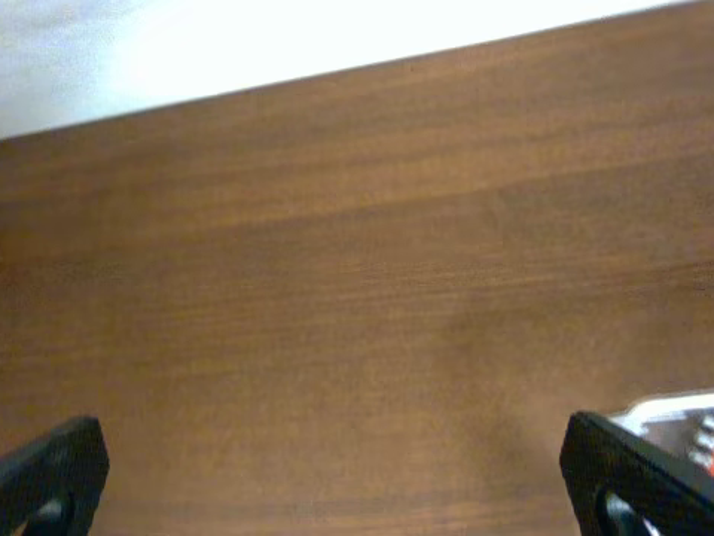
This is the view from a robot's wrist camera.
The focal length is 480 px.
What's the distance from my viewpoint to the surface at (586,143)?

Approx. 413mm.

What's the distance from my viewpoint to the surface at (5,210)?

Approx. 488mm.

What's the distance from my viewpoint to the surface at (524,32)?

Approx. 455mm.

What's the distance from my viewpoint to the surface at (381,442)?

Approx. 367mm.

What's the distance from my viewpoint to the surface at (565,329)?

Approx. 372mm.

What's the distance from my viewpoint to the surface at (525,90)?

Approx. 437mm.

